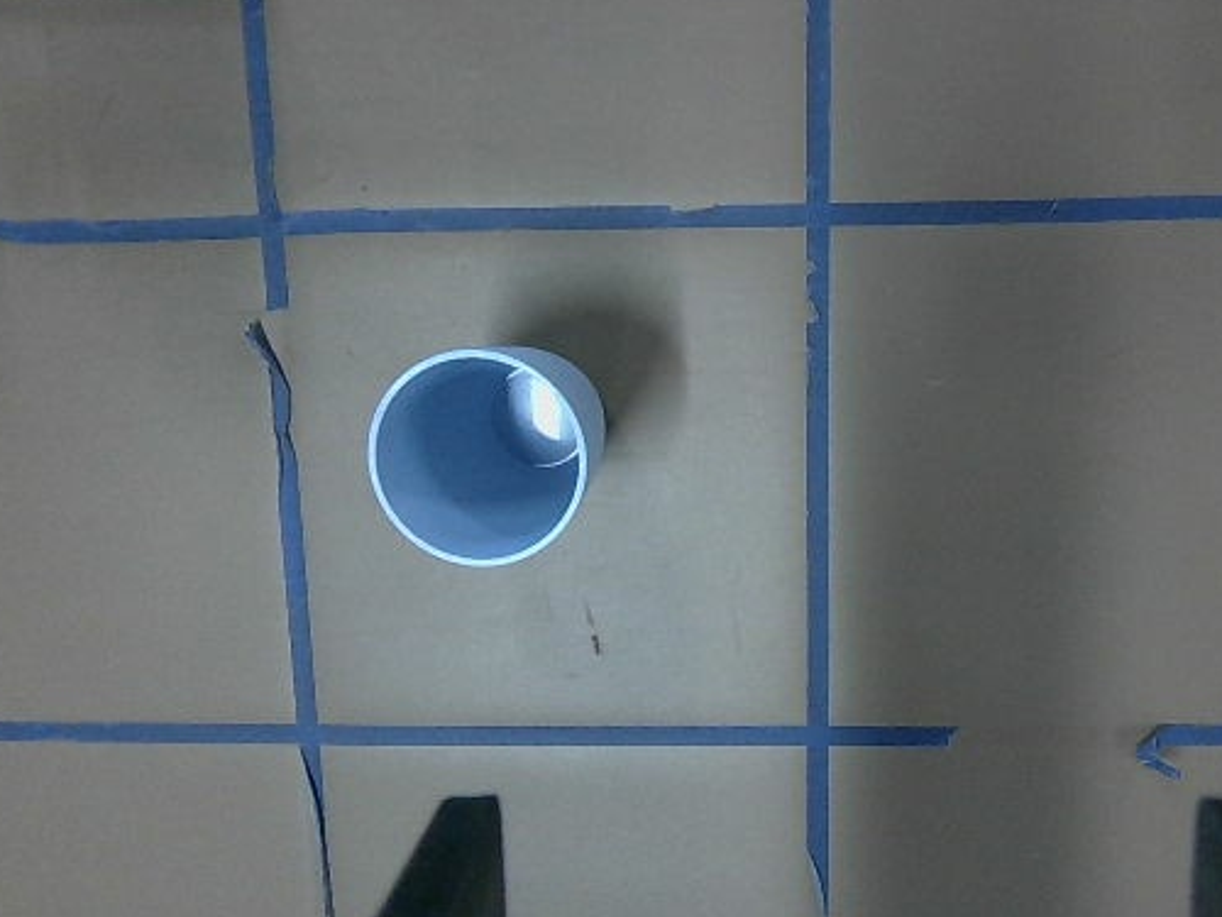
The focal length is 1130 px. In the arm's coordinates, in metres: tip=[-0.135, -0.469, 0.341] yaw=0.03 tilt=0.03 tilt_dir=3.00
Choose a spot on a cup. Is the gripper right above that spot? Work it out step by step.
Cup: pixel (487, 436)
Spot straight below the gripper: (808, 462)
Gap right in the image ≈ -0.141 m
Gap up in the image ≈ 0.015 m
Image right, in the arm's axes = (cos(yaw), sin(yaw)) = (cos(0.03), sin(0.03)) = (1.000, 0.030)
Image up, in the arm's axes = (-sin(yaw), cos(yaw)) = (-0.030, 1.000)
Move = gap right · image right + gap up · image up = -0.141 · (1.000, 0.030) + 0.015 · (-0.030, 1.000) = (-0.141, 0.011) m
New position = tip + move = (-0.135, -0.469) + (-0.141, 0.011) = (-0.276, -0.458) m
Distance to move = √((-0.141)² + 0.011²) = 0.141 m
Lined up (within 0.02 m)? 0.141 ≥ 0.02, so no
